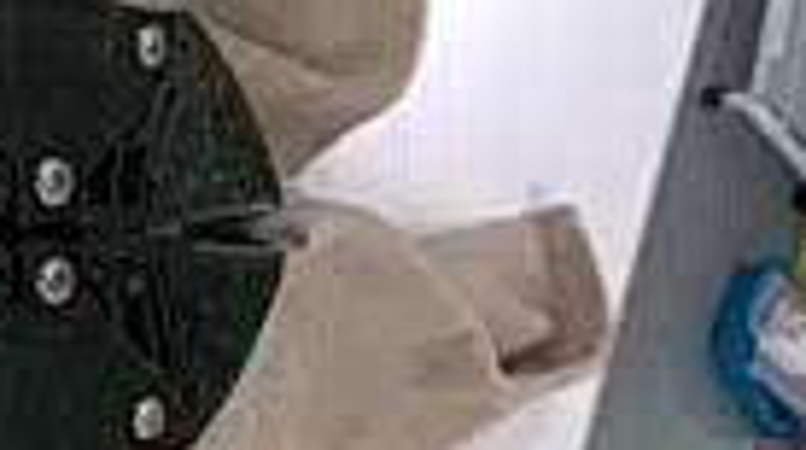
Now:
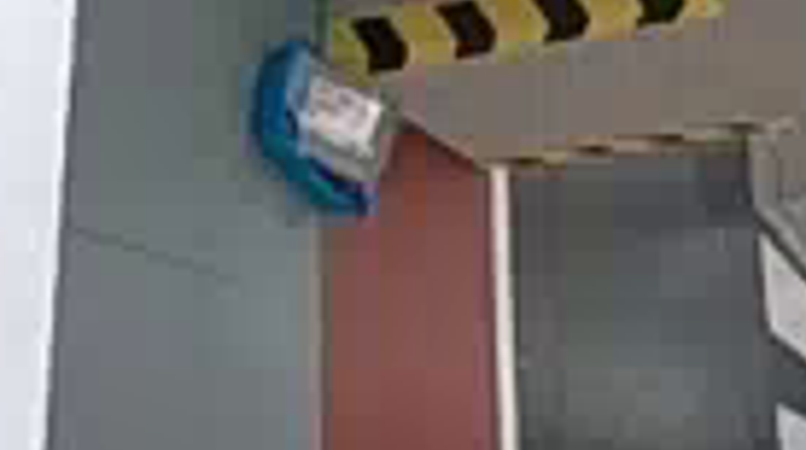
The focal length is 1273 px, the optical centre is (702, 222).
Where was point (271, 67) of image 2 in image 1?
[740, 282]
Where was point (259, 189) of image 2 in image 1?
[702, 405]
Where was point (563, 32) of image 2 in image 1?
out of view
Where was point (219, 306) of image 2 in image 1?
out of view
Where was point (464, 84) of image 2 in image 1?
out of view
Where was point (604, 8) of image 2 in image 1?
out of view
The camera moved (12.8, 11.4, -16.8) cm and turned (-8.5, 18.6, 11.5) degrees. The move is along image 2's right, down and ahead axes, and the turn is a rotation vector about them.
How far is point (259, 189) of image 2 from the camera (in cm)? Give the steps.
In image 1: (702, 405)
Lens distortion: small
Corrected for the turn = (702, 405) rotated by (8.5, -18.6, -11.5) degrees = (298, 258)
Shift in y = 258 - 189 = 69 px
Pixels from centre = 258 - 222 = 36 px
Depth = (focal length × move down - pixels from centre × move ahead) / shift = (1273 × 11.4 - 36 × (-16.8)) / 69 = (14512.2 - (-604.8)) / 69 = 15117 / 69 = 219.1 cm
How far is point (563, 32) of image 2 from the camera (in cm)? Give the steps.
In image 1: out of view, so can't triangulate
Depth by eye ≈ 243.8 cm
